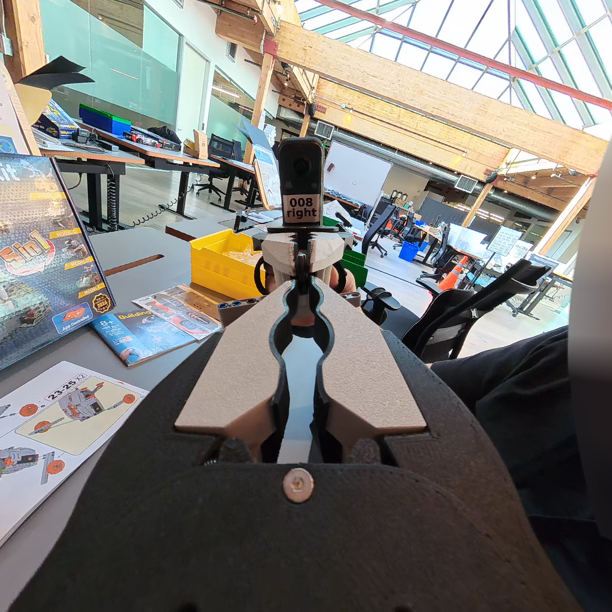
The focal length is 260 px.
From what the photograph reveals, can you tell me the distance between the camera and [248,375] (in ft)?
0.26

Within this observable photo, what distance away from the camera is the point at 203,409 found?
2.70 inches

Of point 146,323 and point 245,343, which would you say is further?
point 146,323

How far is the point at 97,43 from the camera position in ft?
11.85

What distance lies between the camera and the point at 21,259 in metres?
0.30

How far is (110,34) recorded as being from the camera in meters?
3.71

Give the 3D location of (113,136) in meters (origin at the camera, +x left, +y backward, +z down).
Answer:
(1.506, -2.013, -1.326)

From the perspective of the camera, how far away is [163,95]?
493.4 centimetres

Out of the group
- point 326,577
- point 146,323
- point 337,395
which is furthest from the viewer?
point 146,323

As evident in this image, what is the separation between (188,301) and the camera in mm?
552

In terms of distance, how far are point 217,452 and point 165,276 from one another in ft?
2.11

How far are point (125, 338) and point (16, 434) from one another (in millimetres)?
167

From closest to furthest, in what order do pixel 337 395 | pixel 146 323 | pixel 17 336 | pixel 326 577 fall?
pixel 326 577, pixel 337 395, pixel 17 336, pixel 146 323

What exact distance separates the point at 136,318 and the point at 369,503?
0.51m

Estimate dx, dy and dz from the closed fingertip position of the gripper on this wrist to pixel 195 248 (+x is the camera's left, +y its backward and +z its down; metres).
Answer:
(0.250, -0.427, -0.115)

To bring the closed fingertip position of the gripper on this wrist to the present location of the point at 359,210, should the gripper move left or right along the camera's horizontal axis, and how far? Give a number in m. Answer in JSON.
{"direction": "right", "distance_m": 0.833}

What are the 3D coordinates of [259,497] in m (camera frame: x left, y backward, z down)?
(0.009, -0.048, 0.036)

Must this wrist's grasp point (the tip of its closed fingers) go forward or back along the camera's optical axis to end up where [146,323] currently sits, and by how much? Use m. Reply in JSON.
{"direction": "forward", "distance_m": 0.303}

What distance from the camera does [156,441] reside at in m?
0.06

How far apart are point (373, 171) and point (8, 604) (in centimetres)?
420.8

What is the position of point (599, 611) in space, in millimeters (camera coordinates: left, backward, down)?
(-192, -168, 199)

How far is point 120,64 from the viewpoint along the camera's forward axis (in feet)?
13.13

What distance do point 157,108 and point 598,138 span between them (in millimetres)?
8090

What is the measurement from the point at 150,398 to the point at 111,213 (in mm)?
2631

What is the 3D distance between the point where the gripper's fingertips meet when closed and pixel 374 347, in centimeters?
7.4

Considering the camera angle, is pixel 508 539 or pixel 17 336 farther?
pixel 17 336

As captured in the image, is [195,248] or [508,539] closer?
[508,539]
